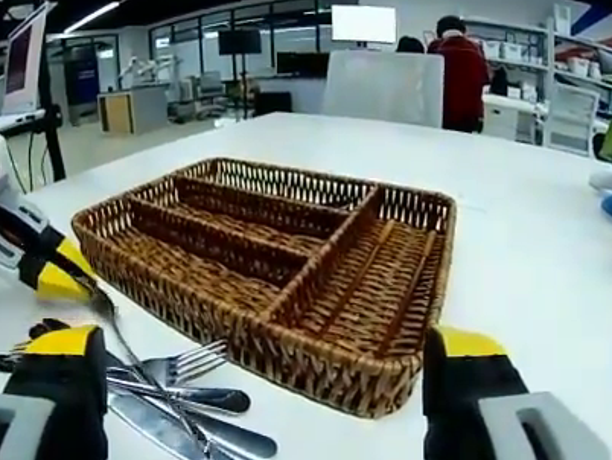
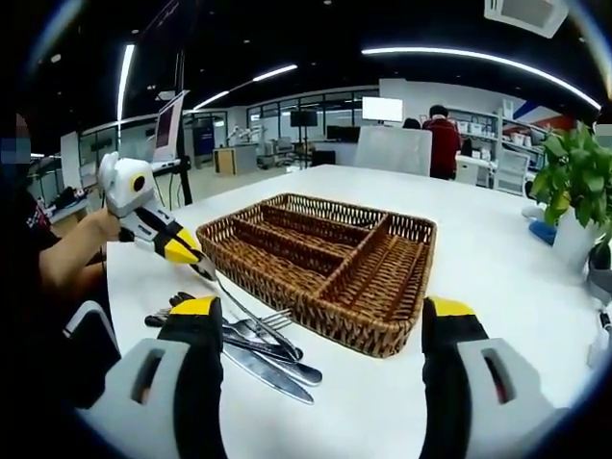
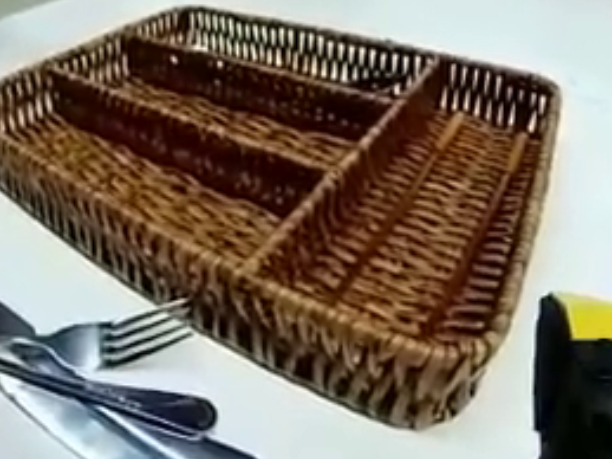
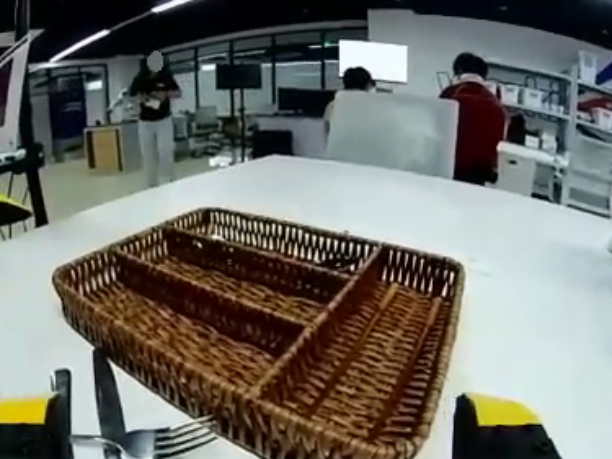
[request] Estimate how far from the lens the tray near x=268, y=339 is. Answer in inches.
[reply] 10.4
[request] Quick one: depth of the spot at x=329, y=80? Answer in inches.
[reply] 199.6
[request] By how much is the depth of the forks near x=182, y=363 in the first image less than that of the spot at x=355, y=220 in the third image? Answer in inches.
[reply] 3.1
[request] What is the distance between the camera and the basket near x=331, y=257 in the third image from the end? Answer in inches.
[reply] 10.4
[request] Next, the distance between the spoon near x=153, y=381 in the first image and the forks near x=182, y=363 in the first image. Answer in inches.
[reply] 1.0
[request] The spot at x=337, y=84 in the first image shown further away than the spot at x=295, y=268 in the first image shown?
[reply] Yes.
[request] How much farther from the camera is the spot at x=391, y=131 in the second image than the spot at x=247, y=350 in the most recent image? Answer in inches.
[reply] 29.7
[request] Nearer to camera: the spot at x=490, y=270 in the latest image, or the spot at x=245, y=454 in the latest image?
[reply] spot at x=245, y=454 in the latest image
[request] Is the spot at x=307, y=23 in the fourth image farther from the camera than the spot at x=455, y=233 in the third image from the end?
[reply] Yes.
